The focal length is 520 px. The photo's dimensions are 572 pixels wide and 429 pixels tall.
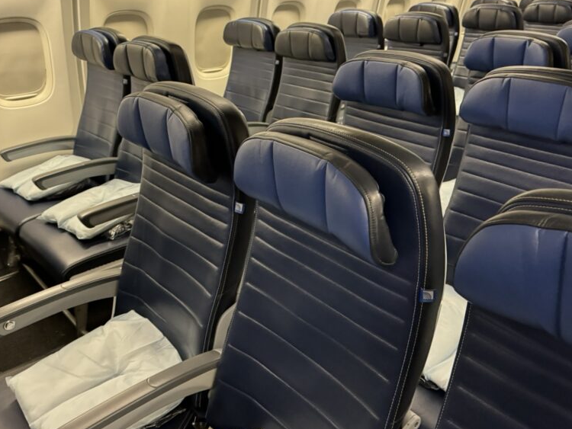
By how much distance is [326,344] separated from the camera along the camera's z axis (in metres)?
1.34

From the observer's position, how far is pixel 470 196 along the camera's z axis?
2114 mm

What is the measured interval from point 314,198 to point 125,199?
1.69m

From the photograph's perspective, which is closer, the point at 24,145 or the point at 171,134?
the point at 171,134

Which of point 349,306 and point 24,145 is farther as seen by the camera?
point 24,145

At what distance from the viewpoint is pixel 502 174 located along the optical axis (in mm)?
2041

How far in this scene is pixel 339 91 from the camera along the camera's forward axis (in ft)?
8.23

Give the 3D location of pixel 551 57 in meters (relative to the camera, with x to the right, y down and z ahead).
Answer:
(1.48, -0.88, 2.78)

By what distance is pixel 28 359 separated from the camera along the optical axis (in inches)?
111

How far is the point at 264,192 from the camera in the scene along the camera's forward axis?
1.36 metres

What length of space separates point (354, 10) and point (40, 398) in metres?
4.22

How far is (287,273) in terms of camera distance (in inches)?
57.1

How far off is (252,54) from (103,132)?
1327 mm

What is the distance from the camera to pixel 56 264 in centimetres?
262

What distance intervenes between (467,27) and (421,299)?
5.11m

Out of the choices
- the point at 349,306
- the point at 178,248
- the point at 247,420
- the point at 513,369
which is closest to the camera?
the point at 513,369

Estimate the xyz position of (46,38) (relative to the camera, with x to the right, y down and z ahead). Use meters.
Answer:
(-1.82, -1.35, 4.04)

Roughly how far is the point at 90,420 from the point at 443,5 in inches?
232

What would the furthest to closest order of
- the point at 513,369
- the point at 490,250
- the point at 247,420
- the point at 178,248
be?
the point at 178,248, the point at 247,420, the point at 513,369, the point at 490,250

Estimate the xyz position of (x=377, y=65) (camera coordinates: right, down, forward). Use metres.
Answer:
(0.41, -0.68, 2.31)

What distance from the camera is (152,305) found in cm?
194

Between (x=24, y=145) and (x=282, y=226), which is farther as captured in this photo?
(x=24, y=145)

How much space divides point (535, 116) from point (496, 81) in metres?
0.19
